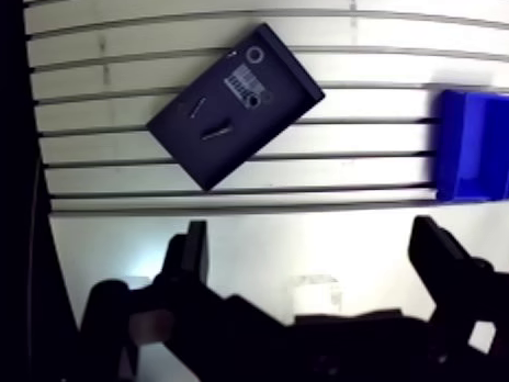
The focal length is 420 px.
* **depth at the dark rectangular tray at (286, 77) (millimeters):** 551
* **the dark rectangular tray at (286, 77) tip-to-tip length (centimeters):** 21.6
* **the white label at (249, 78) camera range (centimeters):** 55.2
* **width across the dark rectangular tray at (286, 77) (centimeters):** 12.8
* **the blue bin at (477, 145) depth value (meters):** 0.572
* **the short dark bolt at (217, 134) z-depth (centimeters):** 56.8
